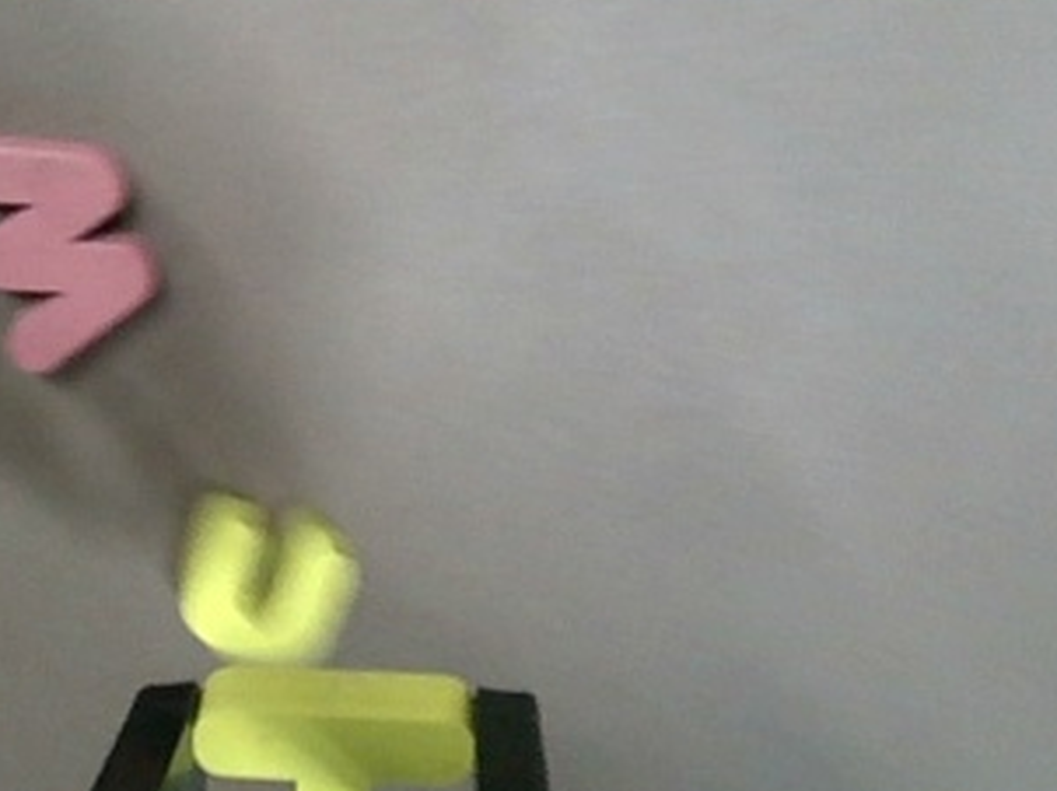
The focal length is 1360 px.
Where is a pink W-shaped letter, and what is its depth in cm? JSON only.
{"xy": [54, 187], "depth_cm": 19.6}
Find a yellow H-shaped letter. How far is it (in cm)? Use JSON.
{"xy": [344, 736], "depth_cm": 14.7}
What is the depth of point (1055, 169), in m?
0.22
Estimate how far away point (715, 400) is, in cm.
22.5
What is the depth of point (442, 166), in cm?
20.9
